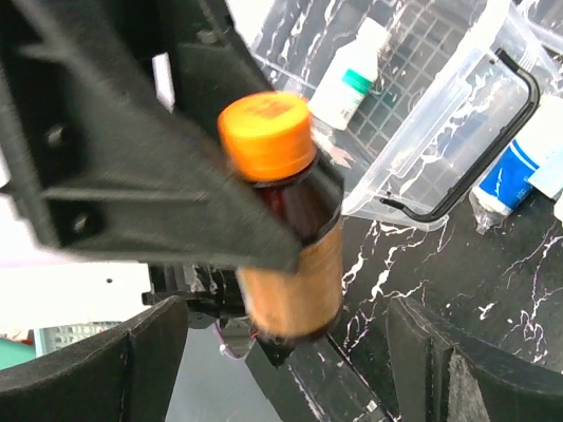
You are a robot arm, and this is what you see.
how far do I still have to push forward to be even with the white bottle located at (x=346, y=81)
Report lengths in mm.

It's 298mm.

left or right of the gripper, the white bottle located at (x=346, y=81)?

Right, judging by the image.

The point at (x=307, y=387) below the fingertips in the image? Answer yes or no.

Yes.

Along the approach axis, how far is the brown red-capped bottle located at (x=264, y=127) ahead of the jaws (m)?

About 0.022m.

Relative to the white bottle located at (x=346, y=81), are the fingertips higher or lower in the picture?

The fingertips are lower in the picture.

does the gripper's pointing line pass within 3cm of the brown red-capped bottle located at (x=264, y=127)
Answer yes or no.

No.

